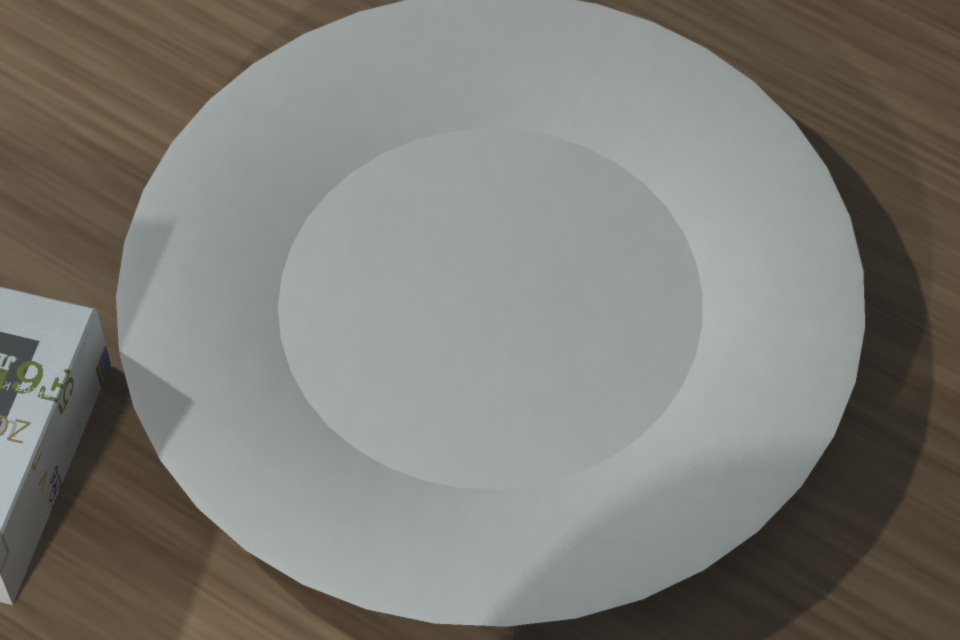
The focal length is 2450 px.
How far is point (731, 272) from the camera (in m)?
0.790
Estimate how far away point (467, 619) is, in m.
0.719
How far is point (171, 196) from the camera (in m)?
0.800
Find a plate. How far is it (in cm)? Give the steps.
Position in the image: (490, 309)
Opposite edges: (117, 313), (864, 313)
Apparent size = 864 - 117 = 747 px
True size ≈ 23.6 cm
Depth = focal length * true size / apparent size = 2450 * 23.6 / 747 = 77.4 cm
